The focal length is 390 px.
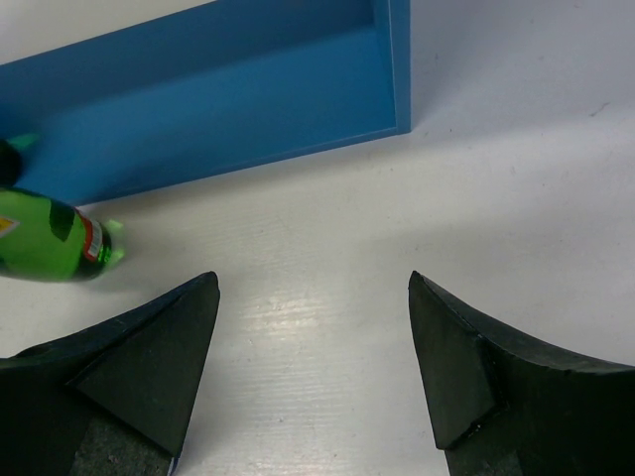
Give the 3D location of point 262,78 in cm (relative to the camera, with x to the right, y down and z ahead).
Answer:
(-6.0, -14.9, 36.9)

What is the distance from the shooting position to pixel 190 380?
120 mm

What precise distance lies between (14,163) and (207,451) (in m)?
0.341

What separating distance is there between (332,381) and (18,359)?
9.47 inches

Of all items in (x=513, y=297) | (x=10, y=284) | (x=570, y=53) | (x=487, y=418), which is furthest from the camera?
(x=10, y=284)

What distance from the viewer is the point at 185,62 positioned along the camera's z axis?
39.5 cm

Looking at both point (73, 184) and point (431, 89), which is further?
point (73, 184)

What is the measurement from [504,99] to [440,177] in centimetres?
8.7

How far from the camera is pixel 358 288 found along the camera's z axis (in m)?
0.302

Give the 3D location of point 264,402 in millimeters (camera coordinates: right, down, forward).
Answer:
(-46, 125, 292)

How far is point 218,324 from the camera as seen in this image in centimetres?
31.7

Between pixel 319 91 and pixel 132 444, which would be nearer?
pixel 132 444

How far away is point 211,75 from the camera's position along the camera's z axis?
383 millimetres

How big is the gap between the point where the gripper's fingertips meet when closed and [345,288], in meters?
0.158

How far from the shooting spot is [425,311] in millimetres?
123

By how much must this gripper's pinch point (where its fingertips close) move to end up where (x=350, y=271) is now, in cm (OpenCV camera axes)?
(2.5, 0.9, 15.8)

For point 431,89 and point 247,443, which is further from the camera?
point 431,89

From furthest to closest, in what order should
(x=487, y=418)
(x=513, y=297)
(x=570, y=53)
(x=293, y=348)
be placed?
(x=570, y=53) > (x=293, y=348) > (x=513, y=297) > (x=487, y=418)

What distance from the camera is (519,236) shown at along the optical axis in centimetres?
28.9

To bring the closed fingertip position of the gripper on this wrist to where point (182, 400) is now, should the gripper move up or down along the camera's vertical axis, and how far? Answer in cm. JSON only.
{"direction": "down", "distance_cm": 2.9}

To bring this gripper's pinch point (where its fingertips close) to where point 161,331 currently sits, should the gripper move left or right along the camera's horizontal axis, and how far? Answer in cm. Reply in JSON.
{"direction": "left", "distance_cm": 3.7}

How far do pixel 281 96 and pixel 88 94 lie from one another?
0.218 meters

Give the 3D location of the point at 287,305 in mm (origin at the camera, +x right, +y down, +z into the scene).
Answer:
(-30, 55, 310)

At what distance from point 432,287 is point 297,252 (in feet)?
0.671

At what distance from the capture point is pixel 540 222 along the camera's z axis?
0.289 metres

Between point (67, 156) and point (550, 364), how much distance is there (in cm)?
45.4

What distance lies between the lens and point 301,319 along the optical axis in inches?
11.98
